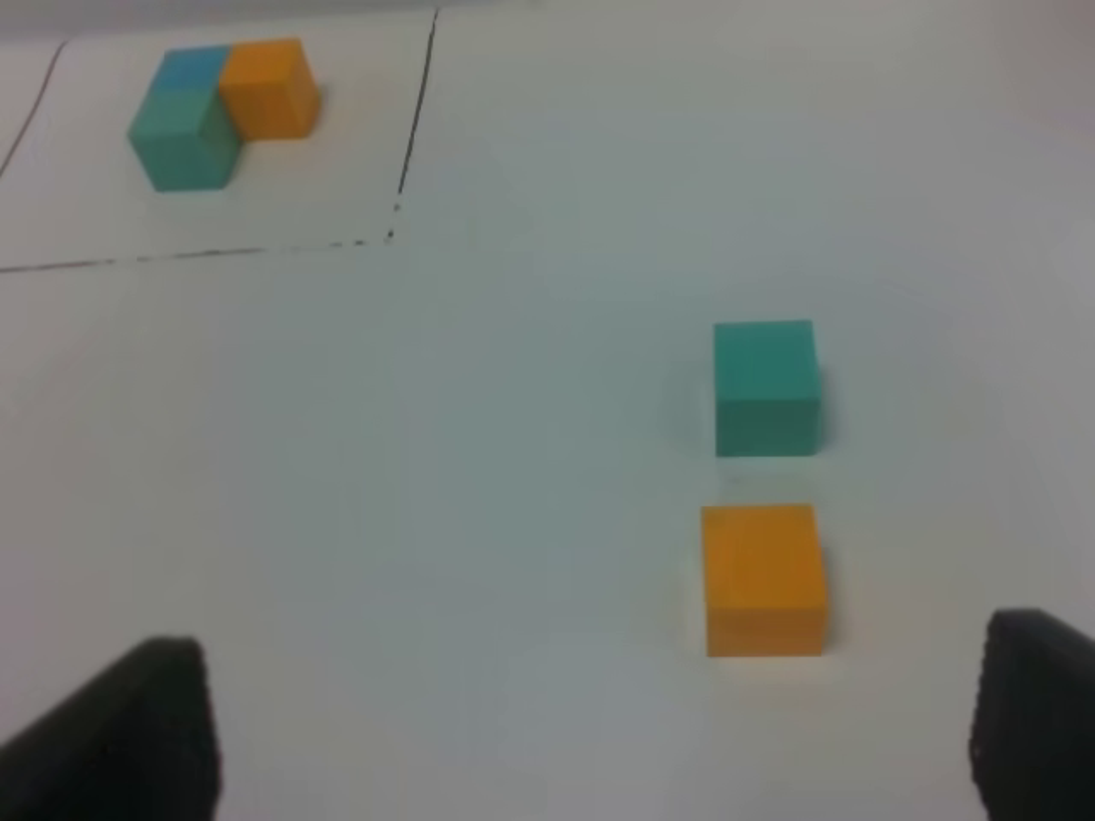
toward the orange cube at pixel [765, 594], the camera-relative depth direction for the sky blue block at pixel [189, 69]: closer
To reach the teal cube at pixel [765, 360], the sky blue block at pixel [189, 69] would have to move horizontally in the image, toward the right.
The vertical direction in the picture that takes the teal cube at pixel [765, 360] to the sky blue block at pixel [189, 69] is up.
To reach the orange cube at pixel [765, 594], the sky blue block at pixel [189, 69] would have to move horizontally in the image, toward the right.
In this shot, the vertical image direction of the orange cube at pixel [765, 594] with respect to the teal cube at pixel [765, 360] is down.
